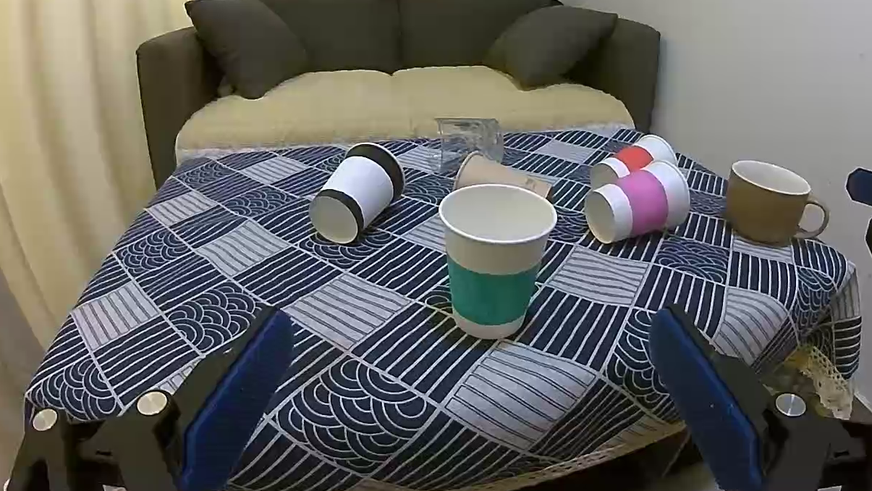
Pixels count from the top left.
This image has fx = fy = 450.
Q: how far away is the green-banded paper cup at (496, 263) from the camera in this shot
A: 26.6cm
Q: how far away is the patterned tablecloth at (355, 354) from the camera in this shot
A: 28.1cm
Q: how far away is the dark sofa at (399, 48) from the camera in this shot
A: 145.2cm
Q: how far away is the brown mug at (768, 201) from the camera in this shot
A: 39.6cm
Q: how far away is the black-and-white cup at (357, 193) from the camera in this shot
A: 40.7cm
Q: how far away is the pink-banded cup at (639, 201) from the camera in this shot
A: 40.7cm
